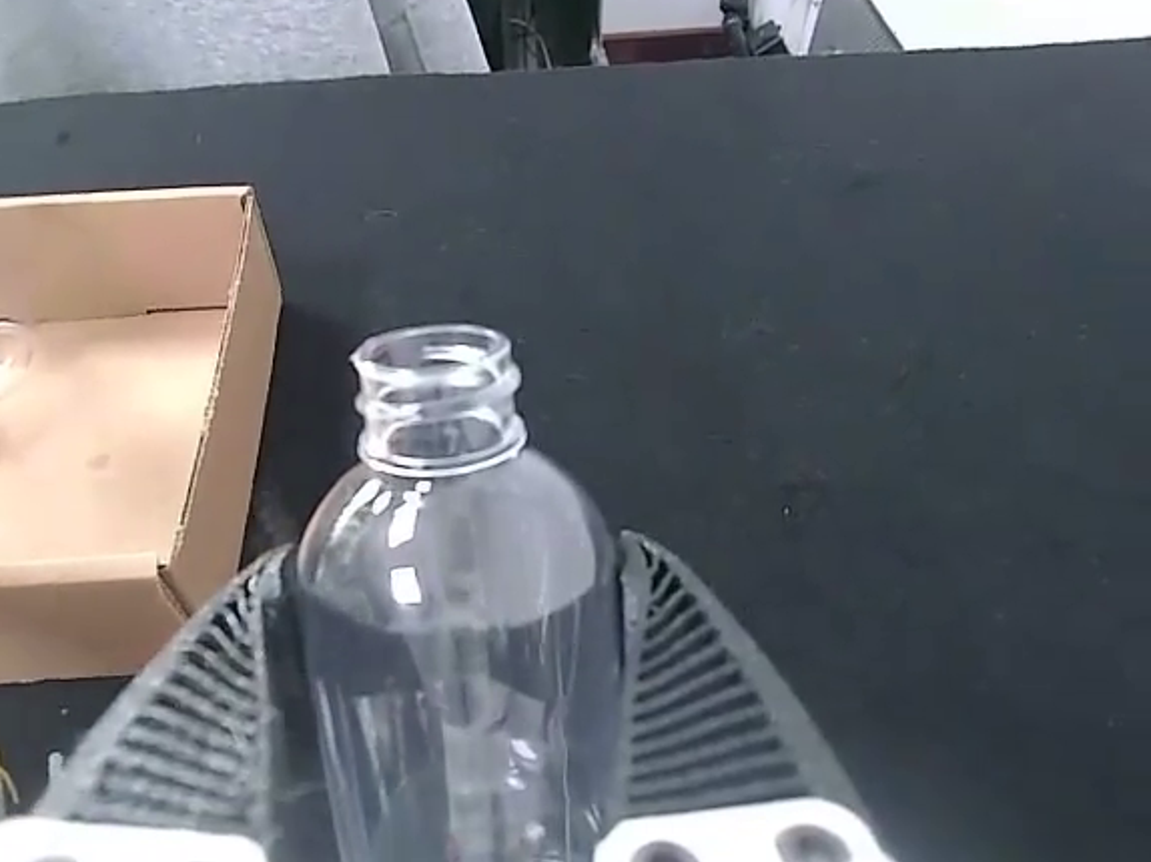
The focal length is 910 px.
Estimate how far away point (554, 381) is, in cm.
29.5
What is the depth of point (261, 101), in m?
0.41
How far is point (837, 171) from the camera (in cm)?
34.3
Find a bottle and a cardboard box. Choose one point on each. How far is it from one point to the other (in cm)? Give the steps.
Bottle: pixel (458, 598), depth ~ 13.0 cm
Cardboard box: pixel (97, 530), depth ~ 27.4 cm
Offset in the image plane ~ 11.5 cm
Depth offset = 27.4 - 13.0 = 14.4 cm
Straight-line distance = sqrt(offset in the image plane**2 + depth offset**2) = sqrt(11.5**2 + 14.4**2) = 18.4 cm
